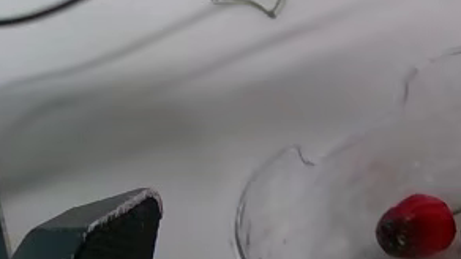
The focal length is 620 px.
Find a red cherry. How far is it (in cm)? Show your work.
Location: (417, 228)
Edges: (378, 226), (455, 226)
Size in the image = 455 - 378 = 77 px
Real size ≈ 3.3 cm
Distance from the camera = focal length × real size / size in the image = 620 × 3.3 / 77 = 26.6 cm
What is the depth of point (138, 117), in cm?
35.6
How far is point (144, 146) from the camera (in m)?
0.339
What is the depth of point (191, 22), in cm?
41.1
